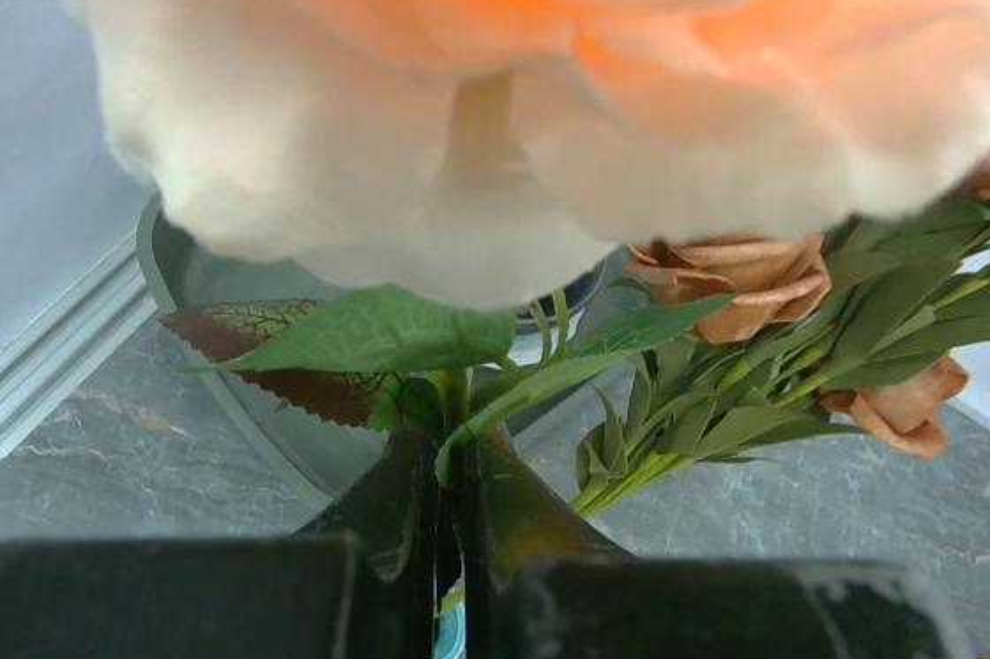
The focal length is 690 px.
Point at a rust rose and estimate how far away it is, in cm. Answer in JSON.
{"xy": [776, 280], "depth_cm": 16.9}
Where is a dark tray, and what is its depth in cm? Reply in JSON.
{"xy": [320, 456], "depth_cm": 42.3}
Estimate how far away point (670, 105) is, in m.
0.06
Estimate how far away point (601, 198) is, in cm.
6.9
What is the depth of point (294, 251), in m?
0.07
